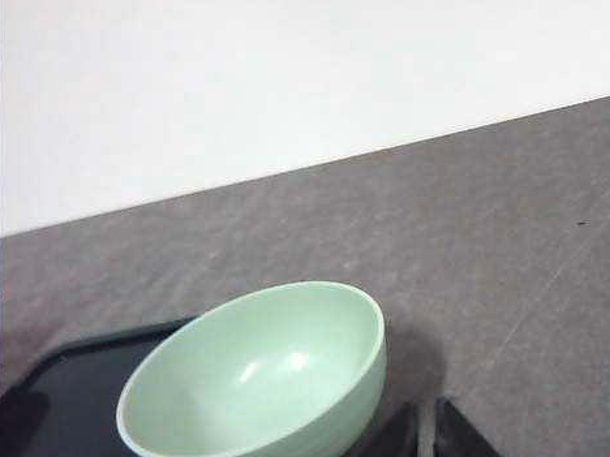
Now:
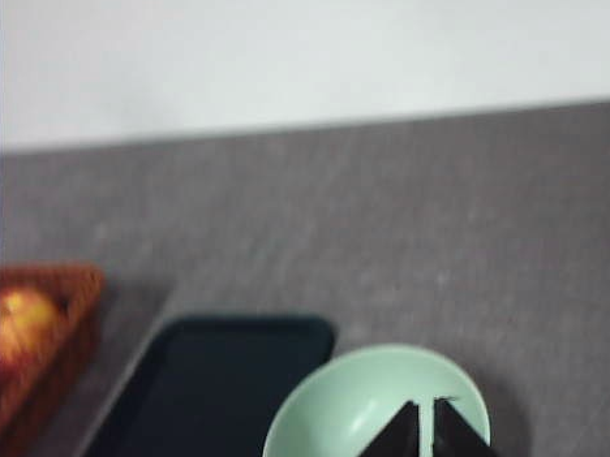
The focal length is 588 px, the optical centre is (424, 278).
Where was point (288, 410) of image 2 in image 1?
[158, 361]
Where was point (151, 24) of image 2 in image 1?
[56, 104]
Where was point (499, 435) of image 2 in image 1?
[410, 371]
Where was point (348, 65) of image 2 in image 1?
[253, 121]
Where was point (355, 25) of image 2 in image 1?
[254, 80]
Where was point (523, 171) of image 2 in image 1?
[427, 179]
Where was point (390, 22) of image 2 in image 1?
[287, 73]
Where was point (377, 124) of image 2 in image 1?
[287, 175]
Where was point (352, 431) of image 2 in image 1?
[244, 398]
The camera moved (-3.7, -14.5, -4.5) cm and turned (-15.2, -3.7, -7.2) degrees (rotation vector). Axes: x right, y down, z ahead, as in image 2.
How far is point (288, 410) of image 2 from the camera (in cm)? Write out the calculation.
Same point in image 1: (158, 361)
Lens distortion: small
With the camera's turn undone = (158, 361) rotated by (15.2, 3.7, 7.2) degrees = (203, 173)
Disparity in y = 173 - 410 = -237 px
Pixels from centre = 173 - 278 = -105 px
Depth = (focal length * move down - pixels from centre * move ahead) / disparity = (588 * (-14.5) - (-105) * (-4.5)) / (-237) = (-8526 - 472.5) / (-237) = -8998.5 / (-237) = 38.0 cm
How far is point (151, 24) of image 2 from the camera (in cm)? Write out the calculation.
Same point in image 1: (56, 104)
Lens distortion: small
With the camera's turn undone = (56, 104) rotated by (15.2, 3.7, 7.2) degrees = (99, -123)
Disparity in y = -123 - 24 = -147 px
Pixels from centre = -123 - 278 = -401 px
Depth = (focal length * move down - pixels from centre * move ahead) / disparity = (588 * (-14.5) - (-401) * (-4.5)) / (-147) = (-8526 - 1804.5) / (-147) = -10330.5 / (-147) = 70.3 cm
